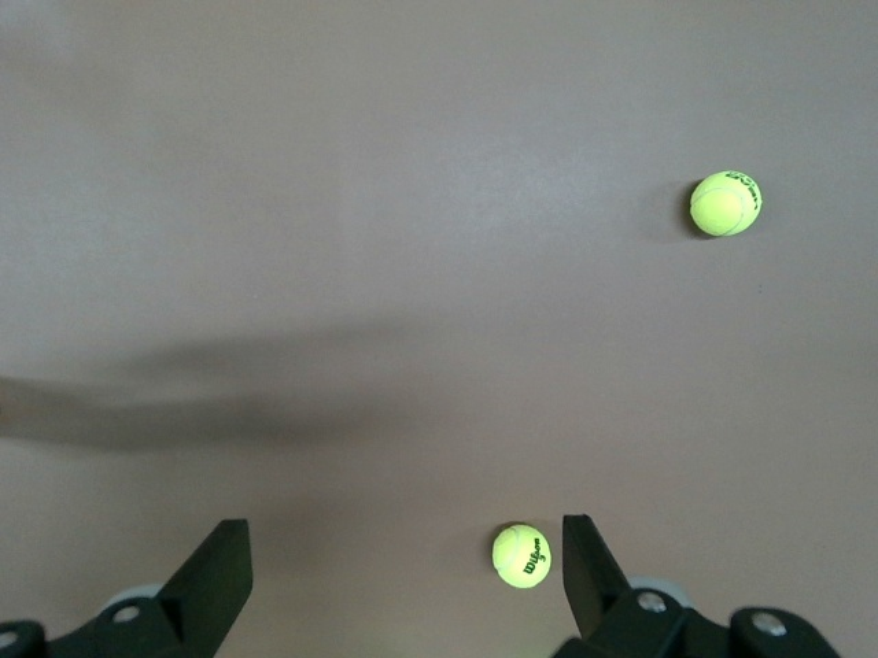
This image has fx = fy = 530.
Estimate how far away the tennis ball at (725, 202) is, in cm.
54.7
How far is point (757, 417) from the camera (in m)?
0.63
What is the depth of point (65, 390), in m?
0.62
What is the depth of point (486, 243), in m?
0.59
